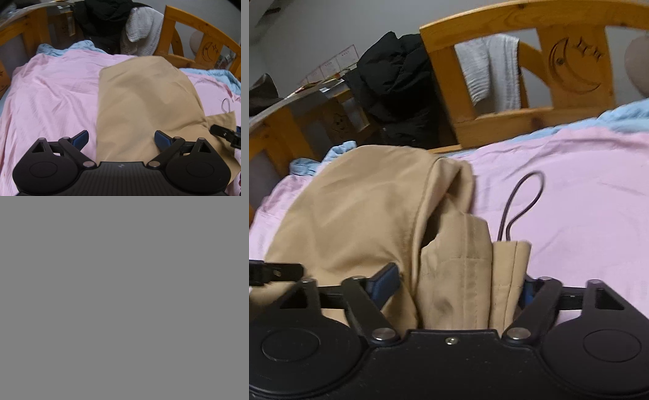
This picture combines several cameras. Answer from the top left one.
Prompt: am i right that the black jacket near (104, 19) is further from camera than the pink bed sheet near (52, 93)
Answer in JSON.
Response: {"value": true}

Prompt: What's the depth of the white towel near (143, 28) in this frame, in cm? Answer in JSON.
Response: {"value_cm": 62.3}

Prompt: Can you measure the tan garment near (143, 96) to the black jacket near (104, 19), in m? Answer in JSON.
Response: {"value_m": 0.533}

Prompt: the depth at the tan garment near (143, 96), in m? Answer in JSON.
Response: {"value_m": 0.170}

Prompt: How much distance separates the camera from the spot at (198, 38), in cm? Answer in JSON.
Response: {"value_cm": 133.2}

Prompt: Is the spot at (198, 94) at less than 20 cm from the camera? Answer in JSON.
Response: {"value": false}

